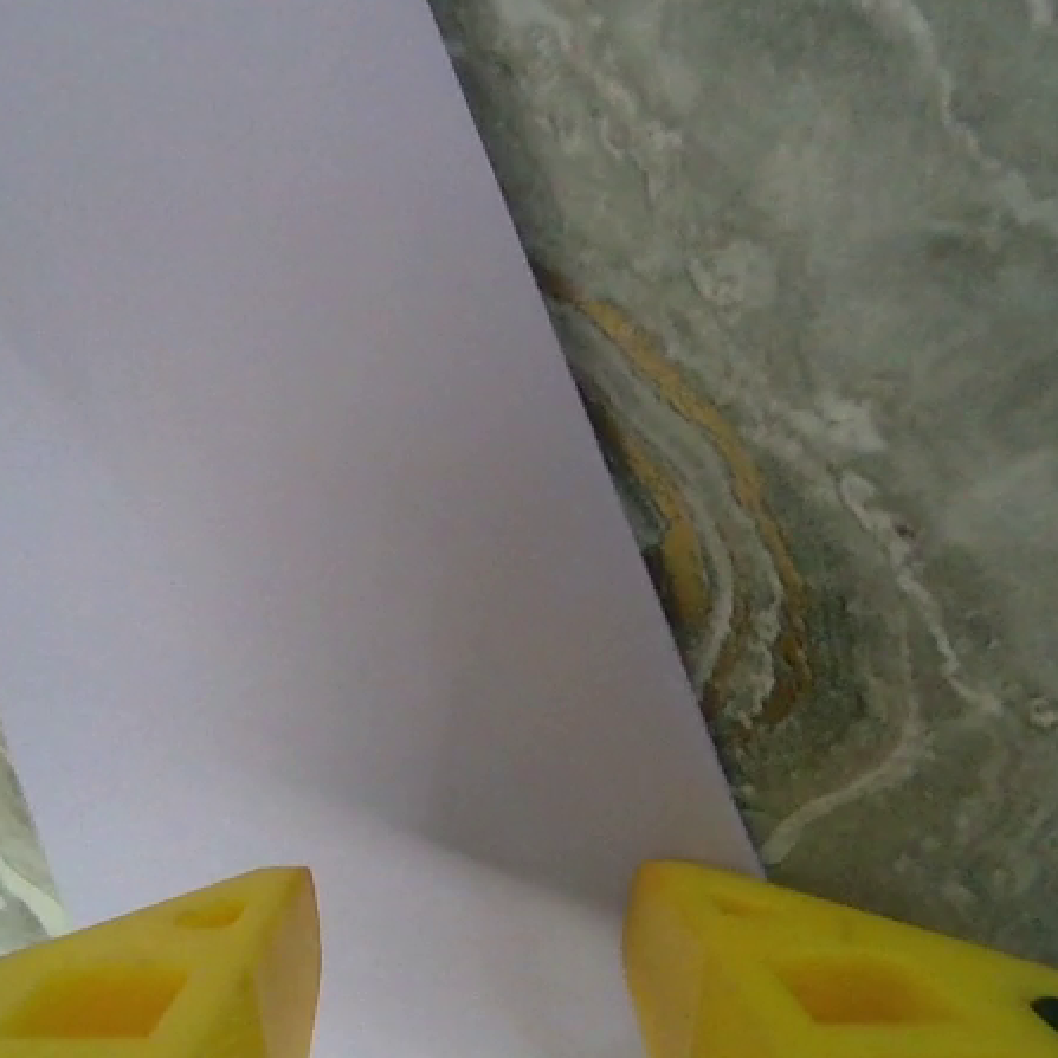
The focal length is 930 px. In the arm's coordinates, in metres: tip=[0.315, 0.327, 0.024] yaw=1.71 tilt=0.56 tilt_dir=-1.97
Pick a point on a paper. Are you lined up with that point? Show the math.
Paper: at (299, 569)
Spot straight below the gripper: (515, 875)
Offset right in the picture ≈ -0.026 m
Offset up in the picture ≈ 0.032 m
Picture right, in the arm's axes = (cos(yaw), sin(yaw)) = (cos(1.71), sin(1.71)) = (-0.139, 0.990)
Picture up, in the arm's axes = (-sin(yaw), cos(yaw)) = (-0.990, -0.139)
Move = offset right × picture right + offset up × picture up = -0.026 × (-0.139, 0.990) + 0.032 × (-0.990, -0.139) = (-0.028, -0.030) m
Target = tip + move = (0.315, 0.327) + (-0.028, -0.030) = (0.287, 0.297) m
Length of the move = √((-0.028)² + (-0.030)²) = 0.041 m
Lined up (within 0.02 m)? 0.041 ≥ 0.02, so no
